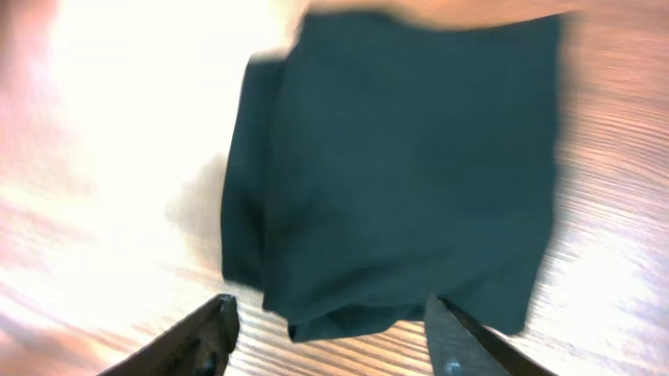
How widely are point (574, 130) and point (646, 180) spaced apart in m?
0.057

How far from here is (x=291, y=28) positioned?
10.47 inches

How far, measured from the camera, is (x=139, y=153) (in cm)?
28.2

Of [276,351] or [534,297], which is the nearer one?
[534,297]

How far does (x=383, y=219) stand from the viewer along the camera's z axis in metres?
0.207

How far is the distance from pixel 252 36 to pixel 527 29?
0.205 metres

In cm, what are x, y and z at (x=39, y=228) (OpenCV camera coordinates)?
(-25.6, 3.6, 29.4)

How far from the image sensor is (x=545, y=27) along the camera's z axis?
0.779 feet

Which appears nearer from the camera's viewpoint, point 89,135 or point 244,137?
point 244,137

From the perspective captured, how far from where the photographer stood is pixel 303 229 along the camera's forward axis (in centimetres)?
20.9

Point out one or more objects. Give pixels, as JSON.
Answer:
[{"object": "shirt", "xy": [407, 157]}]

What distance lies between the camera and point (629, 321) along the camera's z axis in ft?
0.750

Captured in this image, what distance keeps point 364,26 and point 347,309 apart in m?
0.201

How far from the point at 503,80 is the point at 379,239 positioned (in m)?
0.141

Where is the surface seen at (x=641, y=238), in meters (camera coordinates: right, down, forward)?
(0.211, 0.035, 0.228)

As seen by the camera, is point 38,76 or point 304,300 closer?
point 304,300

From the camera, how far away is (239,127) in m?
0.267

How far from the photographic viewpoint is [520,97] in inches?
9.17
